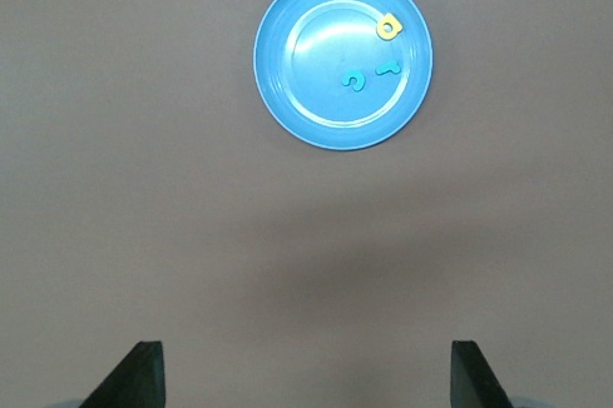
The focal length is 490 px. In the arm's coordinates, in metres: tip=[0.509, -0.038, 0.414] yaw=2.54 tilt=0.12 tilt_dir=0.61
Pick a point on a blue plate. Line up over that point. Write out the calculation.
Blue plate: pixel (342, 75)
Spot straight below the gripper: (346, 151)
Error right in the image ~ -0.004 m
Error up in the image ~ 0.085 m
Image right, in the arm's axes = (cos(yaw), sin(yaw)) = (cos(2.54), sin(2.54)) = (-0.824, 0.566)
Image up, in the arm's axes = (-sin(yaw), cos(yaw)) = (-0.566, -0.824)
Move = error right * image right + error up * image up = -0.004 * (-0.824, 0.566) + 0.085 * (-0.566, -0.824) = (-0.045, -0.072) m
Target = tip + move = (0.509, -0.038) + (-0.045, -0.072) = (0.464, -0.110) m
Length of the move = sqrt((-0.045)**2 + (-0.072)**2) = 0.085 m
Already lined up (within 0.02 m)? 0.085 >= 0.02, so no
